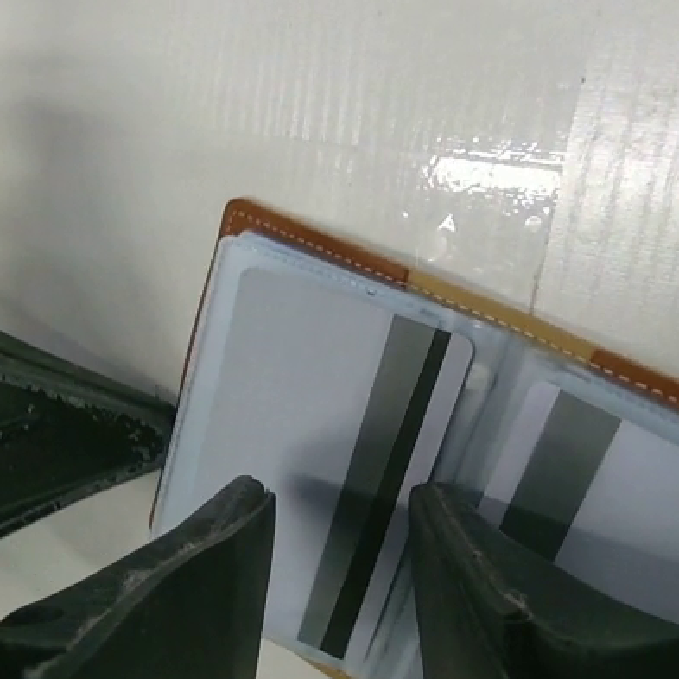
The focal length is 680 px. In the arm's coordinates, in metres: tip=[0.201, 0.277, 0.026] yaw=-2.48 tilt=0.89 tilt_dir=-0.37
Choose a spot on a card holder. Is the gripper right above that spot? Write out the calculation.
Card holder: pixel (349, 379)
Spot straight below the gripper: (360, 486)
Error right in the image ≈ -0.002 m
Error up in the image ≈ 0.025 m
Image right, in the arm's axes = (cos(yaw), sin(yaw)) = (cos(-2.48), sin(-2.48)) = (-0.789, -0.614)
Image up, in the arm's axes = (-sin(yaw), cos(yaw)) = (0.614, -0.789)
Move = error right × image right + error up × image up = -0.002 × (-0.789, -0.614) + 0.025 × (0.614, -0.789) = (0.017, -0.018) m
New position = tip + move = (0.201, 0.277) + (0.017, -0.018) = (0.218, 0.259) m
Length of the move = √(0.017² + (-0.018)²) = 0.025 m
Lined up (within 0.02 m)? 0.025 ≥ 0.02, so no
